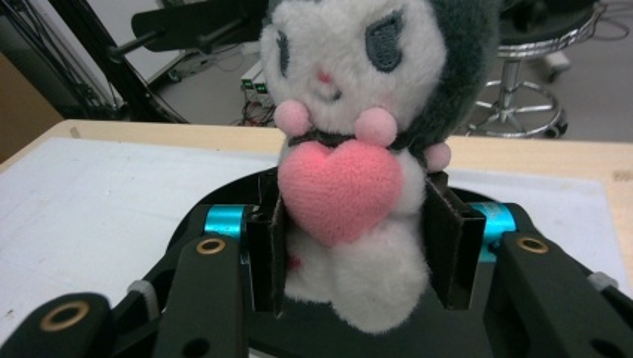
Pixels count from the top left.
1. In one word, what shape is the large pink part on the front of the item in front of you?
Heart
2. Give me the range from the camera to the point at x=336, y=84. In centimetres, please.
7.8 cm
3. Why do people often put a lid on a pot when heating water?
A lid keeps heat in, so the water boils faster.
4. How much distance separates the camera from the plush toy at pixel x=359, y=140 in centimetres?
8.0 cm
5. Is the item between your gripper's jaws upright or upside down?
It is upright, with its head at the top.
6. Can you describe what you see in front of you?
A white and dark grey plush toy with a pink heart is between my black gripper jaws, above a table with a white surface, with a round-based stool in the background.
